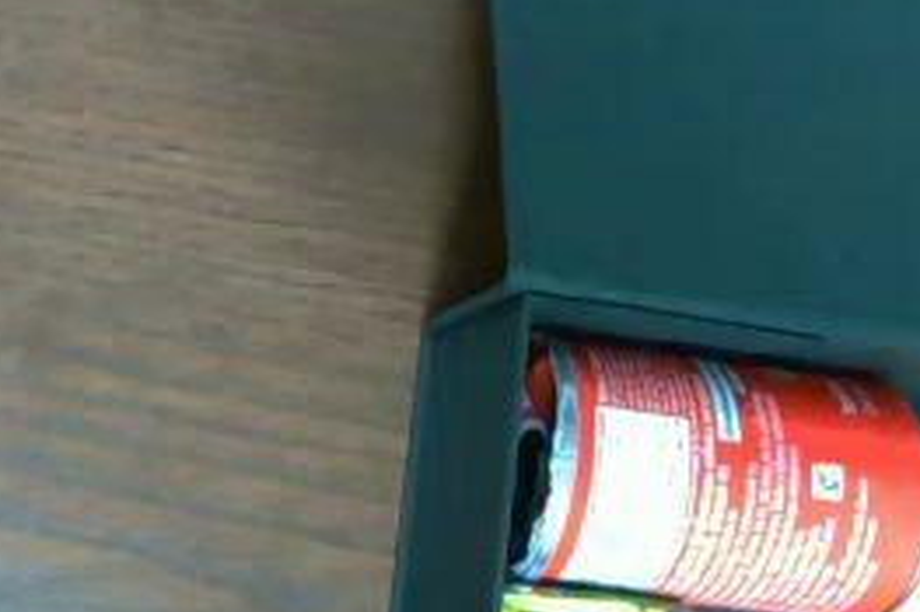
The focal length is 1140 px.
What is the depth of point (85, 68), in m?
0.335
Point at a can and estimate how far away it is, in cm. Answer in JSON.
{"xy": [732, 494], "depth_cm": 27.2}
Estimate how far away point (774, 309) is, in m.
0.271
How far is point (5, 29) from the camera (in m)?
0.333
